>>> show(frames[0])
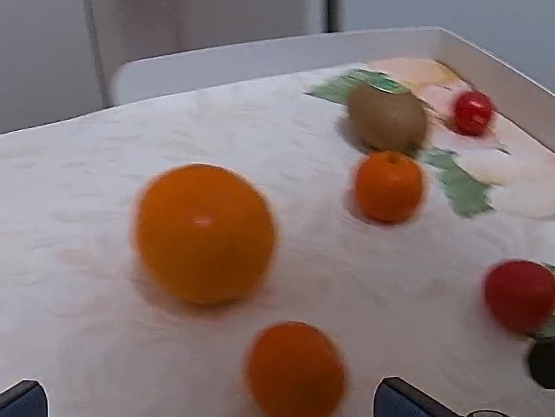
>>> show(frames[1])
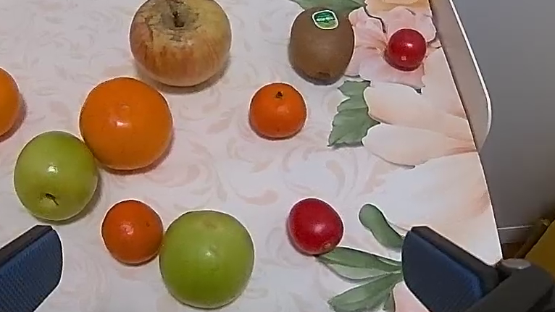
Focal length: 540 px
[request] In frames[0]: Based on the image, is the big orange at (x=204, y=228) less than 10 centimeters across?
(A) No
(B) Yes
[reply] (B)
